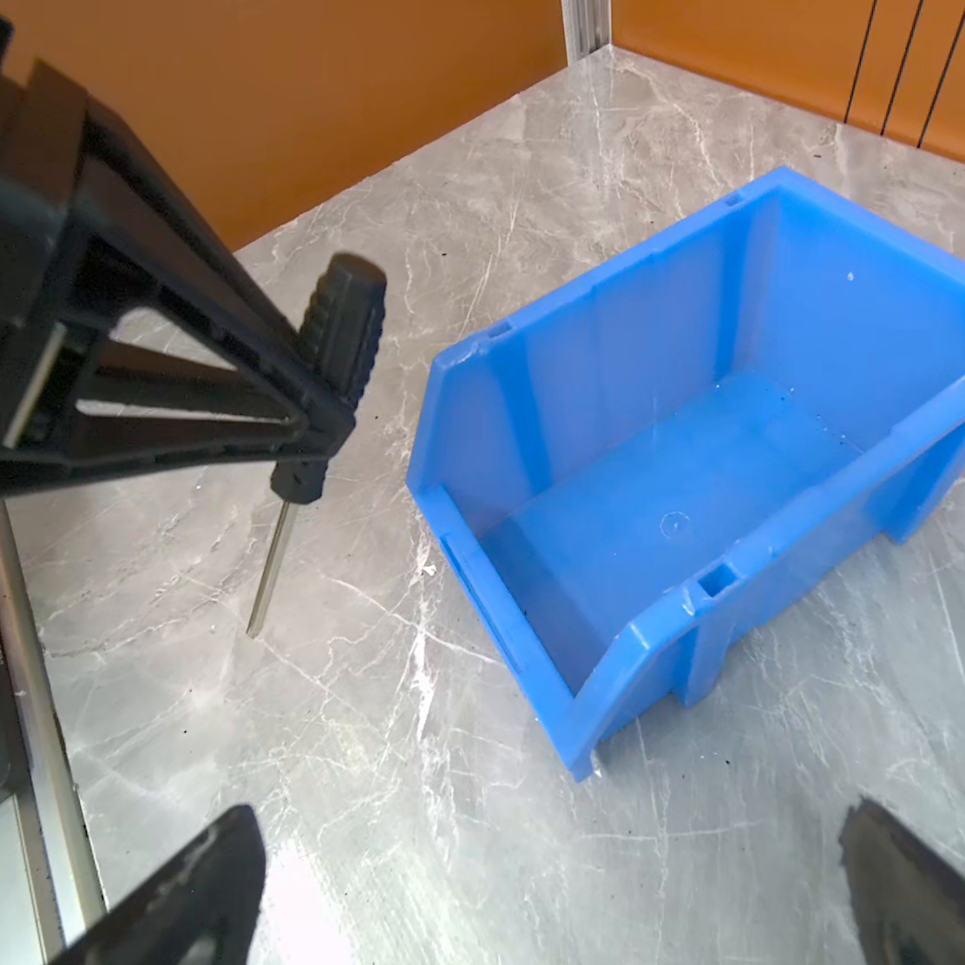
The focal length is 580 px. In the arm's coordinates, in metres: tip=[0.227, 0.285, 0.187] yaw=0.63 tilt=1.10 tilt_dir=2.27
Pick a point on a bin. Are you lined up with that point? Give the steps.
Bin: pixel (686, 465)
Spot straight below the gripper: (608, 899)
Offset right in the image ~ 0.058 m
Offset up in the image ~ 0.199 m
Image right, in the arm's axes = (cos(yaw), sin(yaw)) = (cos(0.63), sin(0.63)) = (0.808, 0.589)
Image up, in the arm's axes = (-sin(yaw), cos(yaw)) = (-0.589, 0.808)
Move = offset right * image right + offset up * image up = 0.058 * (0.808, 0.589) + 0.199 * (-0.589, 0.808) = (-0.070, 0.195) m
Goal = tip + move = (0.227, 0.285) + (-0.070, 0.195) = (0.157, 0.480) m
Distance to move = sqrt((-0.070)**2 + 0.195**2) = 0.207 m
Lined up (within 0.02 m)? 0.207 >= 0.02, so no
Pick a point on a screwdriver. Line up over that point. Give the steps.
Screwdriver: pixel (340, 319)
Spot straight below the gripper: (608, 899)
Offset right in the image ~ -0.055 m
Offset up in the image ~ 0.118 m
Image right, in the arm's axes = (cos(yaw), sin(yaw)) = (cos(0.63), sin(0.63)) = (0.808, 0.589)
Image up, in the arm's axes = (-sin(yaw), cos(yaw)) = (-0.589, 0.808)
Move = offset right * image right + offset up * image up = -0.055 * (0.808, 0.589) + 0.118 * (-0.589, 0.808) = (-0.114, 0.063) m
Goal = tip + move = (0.227, 0.285) + (-0.114, 0.063) = (0.113, 0.348) m
Distance to move = sqrt((-0.114)**2 + 0.063**2) = 0.130 m
Lined up already (within 0.02 m)? 0.130 >= 0.02, so no
